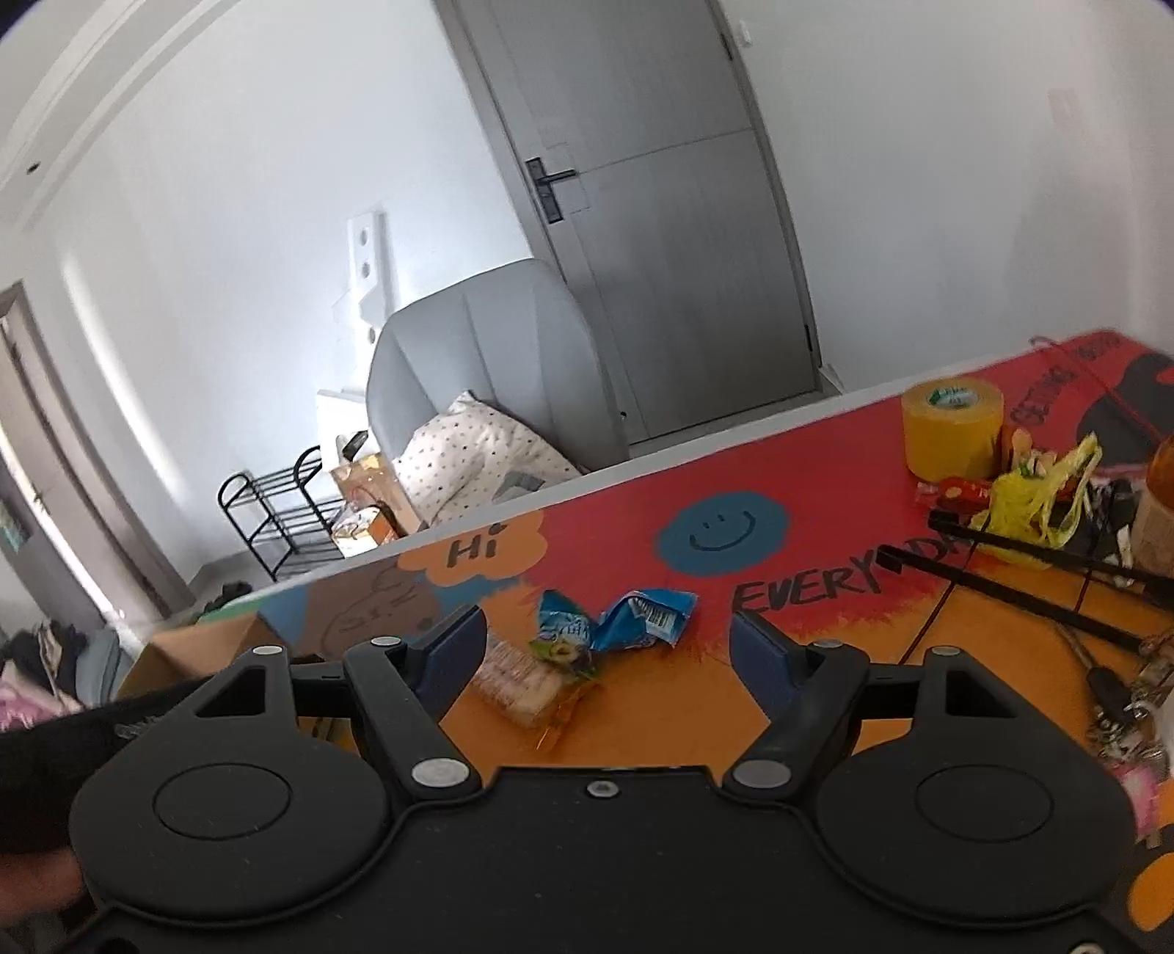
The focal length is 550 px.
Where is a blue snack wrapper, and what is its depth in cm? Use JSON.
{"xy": [642, 617], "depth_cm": 30.7}
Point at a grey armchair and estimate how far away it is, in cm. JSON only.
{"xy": [507, 336], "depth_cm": 99.4}
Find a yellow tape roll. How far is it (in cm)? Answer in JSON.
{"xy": [952, 415], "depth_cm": 30.8}
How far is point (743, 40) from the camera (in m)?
1.247
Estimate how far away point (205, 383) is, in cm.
191.1
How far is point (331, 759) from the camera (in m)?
0.053
